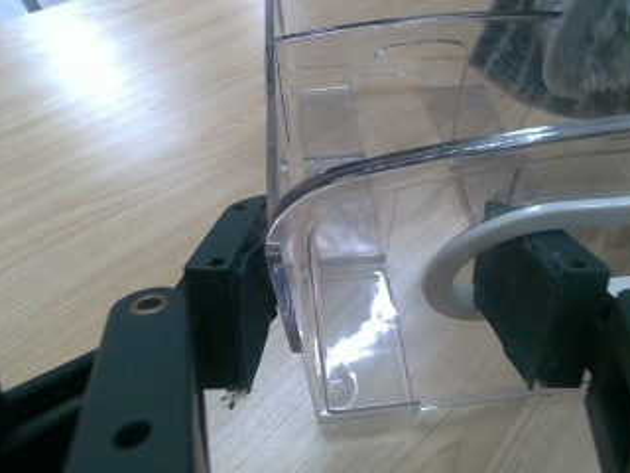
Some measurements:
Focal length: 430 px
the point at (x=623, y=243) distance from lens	0.225 metres
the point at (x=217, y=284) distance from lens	0.079 metres
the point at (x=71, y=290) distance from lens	0.226 metres
